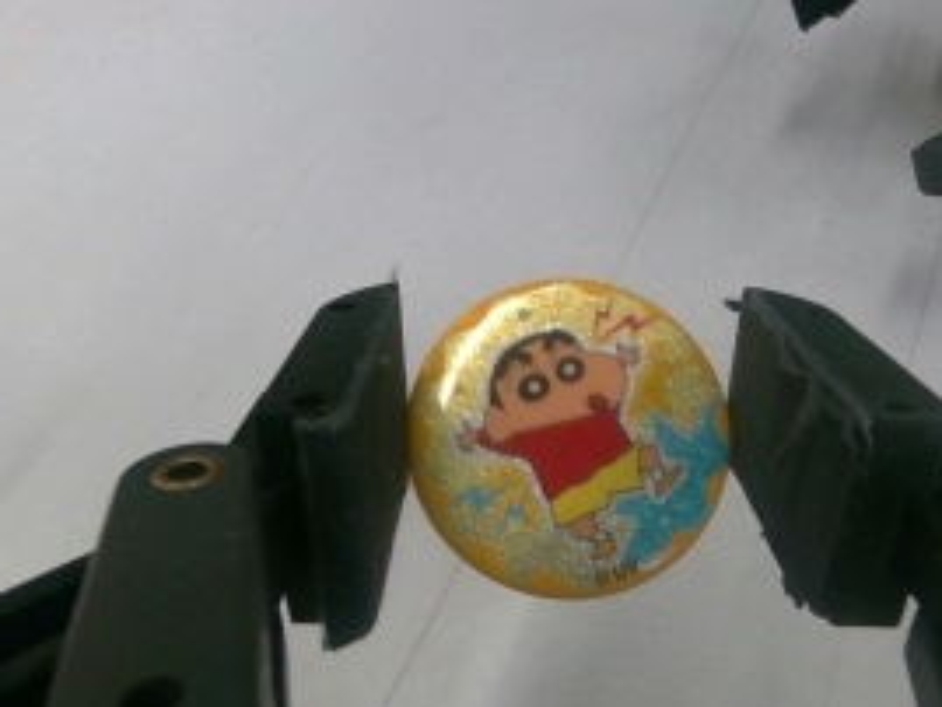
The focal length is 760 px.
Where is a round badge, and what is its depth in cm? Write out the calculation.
Pixel: (565, 400)
Endpoints: (411, 439), (726, 439)
Apparent size = 726 − 411 = 315 px
Real size ≈ 3.9 cm
Distance from the camera = focal length × real size / apparent size = 760 × 3.9 / 315 = 9.4 cm
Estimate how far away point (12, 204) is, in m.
0.24
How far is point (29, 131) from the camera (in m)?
0.26
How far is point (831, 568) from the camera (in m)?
0.08
